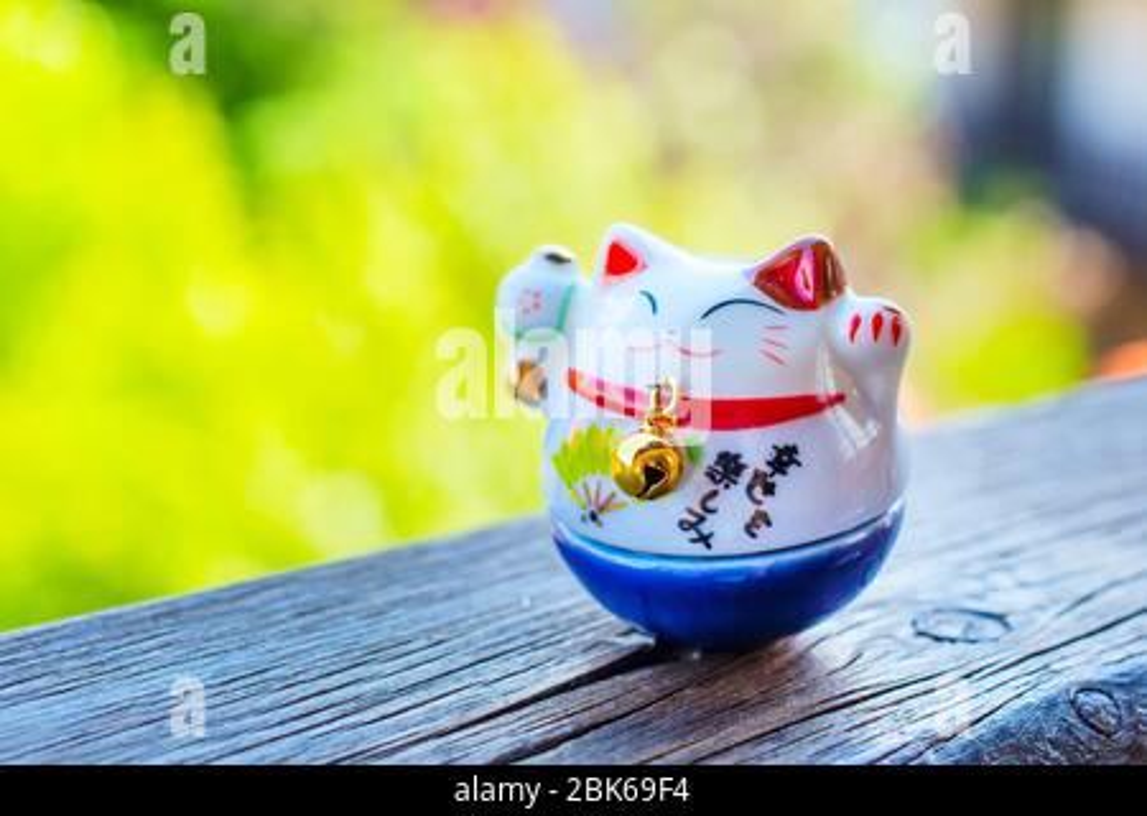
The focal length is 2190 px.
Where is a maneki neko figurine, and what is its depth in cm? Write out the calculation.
Location: (712, 429)
Opposite edges: (564, 251), (839, 603)
Span in pixels = √((839 − 564)² + (603 − 251)²) = 447 px
Real span ≈ 6.3 cm
Distance from the camera = focal length × real span / span in pixels = 2190 × 6.3 / 447 = 30.9 cm
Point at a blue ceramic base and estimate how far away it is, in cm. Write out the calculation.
Location: (730, 585)
Opposite edges: (592, 592), (878, 569)
Span in pixels = √((878 − 592)² + (592 − 569)²) = 287 px
Real span ≈ 4.1 cm
Distance from the camera = focal length × real span / span in pixels = 2190 × 4.1 / 287 = 31.3 cm
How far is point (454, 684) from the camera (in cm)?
31.7
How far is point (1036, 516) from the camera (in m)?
0.38
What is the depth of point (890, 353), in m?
0.31
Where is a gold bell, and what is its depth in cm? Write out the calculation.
Location: (651, 450)
Opposite edges: (638, 498), (669, 378)
Span in pixels = √((669 − 638)² + (498 − 378)²) = 124 px
Real span ≈ 1.7 cm
Distance from the camera = focal length × real span / span in pixels = 2190 × 1.7 / 124 = 30.0 cm
